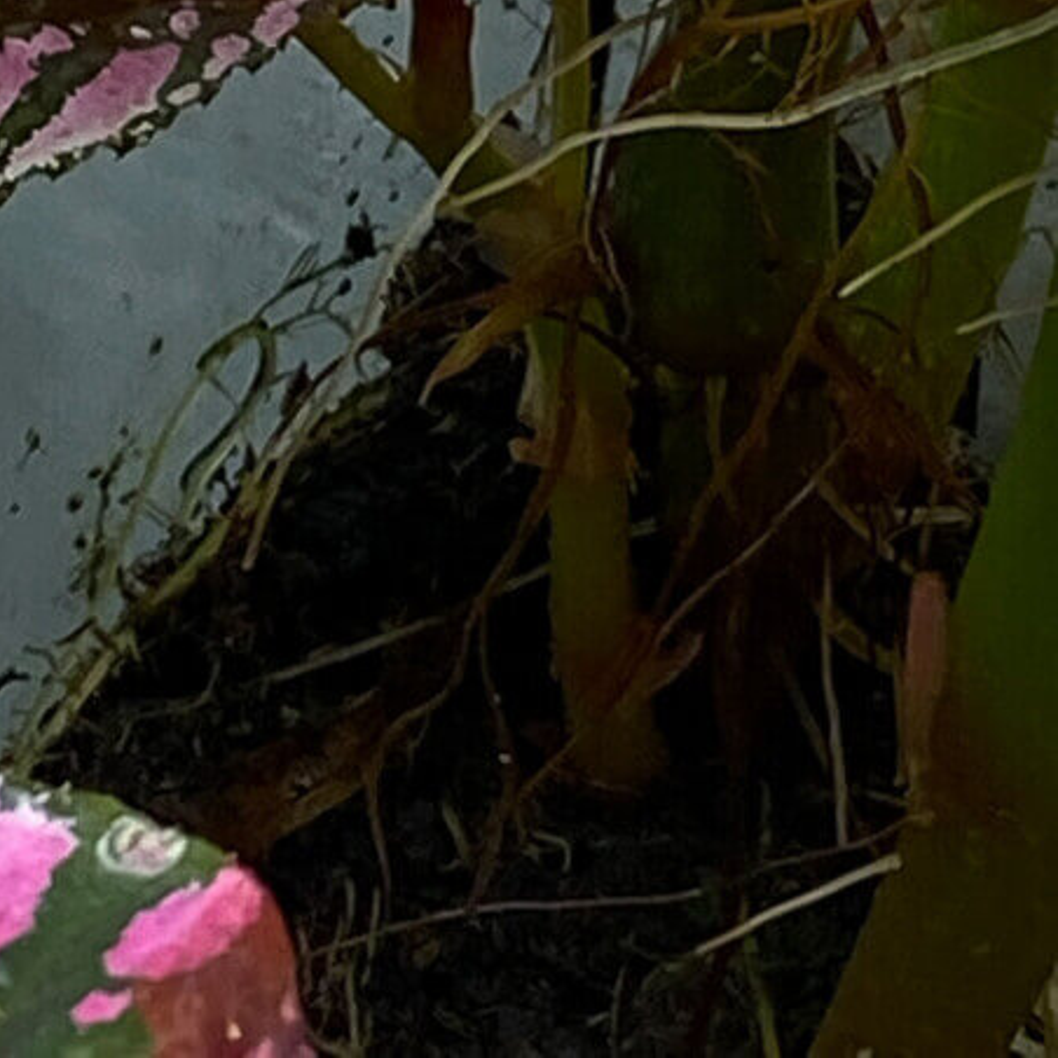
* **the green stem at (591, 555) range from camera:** 362 millimetres
